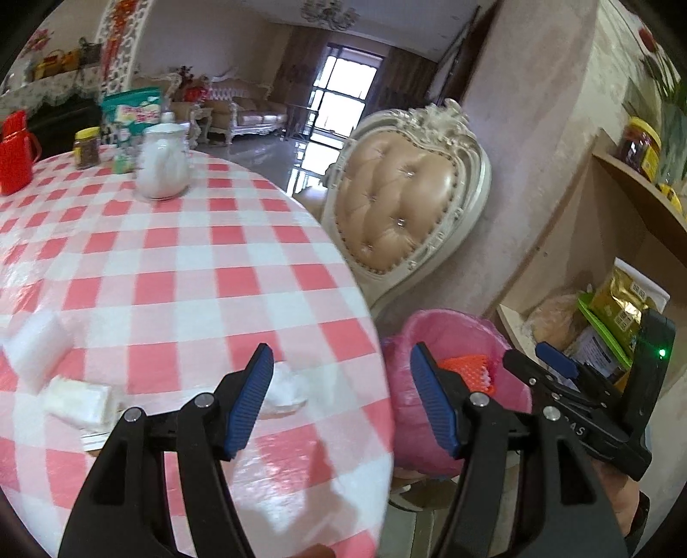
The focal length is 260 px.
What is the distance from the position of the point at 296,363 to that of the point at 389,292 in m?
0.423

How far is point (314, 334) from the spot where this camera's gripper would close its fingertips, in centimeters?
17.7

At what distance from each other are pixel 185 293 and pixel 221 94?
443.5 cm

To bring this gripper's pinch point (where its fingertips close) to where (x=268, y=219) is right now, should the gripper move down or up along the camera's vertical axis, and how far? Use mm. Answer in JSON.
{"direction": "up", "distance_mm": 152}

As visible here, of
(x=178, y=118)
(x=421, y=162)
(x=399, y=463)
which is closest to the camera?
(x=399, y=463)

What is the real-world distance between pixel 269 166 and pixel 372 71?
308.8cm

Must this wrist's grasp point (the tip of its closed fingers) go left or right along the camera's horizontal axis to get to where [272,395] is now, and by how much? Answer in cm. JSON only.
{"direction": "left", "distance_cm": 5.7}

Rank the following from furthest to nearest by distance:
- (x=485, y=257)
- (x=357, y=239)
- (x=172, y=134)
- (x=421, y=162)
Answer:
(x=357, y=239), (x=421, y=162), (x=485, y=257), (x=172, y=134)

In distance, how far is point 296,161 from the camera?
3.775 m

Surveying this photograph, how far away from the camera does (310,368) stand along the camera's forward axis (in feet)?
0.869

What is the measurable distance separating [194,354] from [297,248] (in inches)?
9.73

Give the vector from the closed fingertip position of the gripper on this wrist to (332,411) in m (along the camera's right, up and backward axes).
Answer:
(-0.009, -0.090, -0.103)

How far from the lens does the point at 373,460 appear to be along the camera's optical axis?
0.203m

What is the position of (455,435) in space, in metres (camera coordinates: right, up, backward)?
(0.034, -0.046, -0.065)

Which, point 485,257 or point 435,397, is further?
point 485,257

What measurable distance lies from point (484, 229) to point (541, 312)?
21.7cm

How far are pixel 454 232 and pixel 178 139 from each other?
22.41 inches

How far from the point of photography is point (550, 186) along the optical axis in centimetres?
33.5

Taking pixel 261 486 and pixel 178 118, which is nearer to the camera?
pixel 261 486

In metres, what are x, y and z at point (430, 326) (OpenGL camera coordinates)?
(0.142, -0.072, -0.405)

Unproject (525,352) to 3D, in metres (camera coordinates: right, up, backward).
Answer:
(0.313, -0.120, -0.362)

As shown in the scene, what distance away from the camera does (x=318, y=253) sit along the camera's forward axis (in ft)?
1.421

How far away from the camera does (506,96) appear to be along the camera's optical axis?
523 mm

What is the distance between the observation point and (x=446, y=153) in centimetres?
56.1

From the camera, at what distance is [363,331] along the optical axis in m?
0.331

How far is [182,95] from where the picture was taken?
231.8 cm
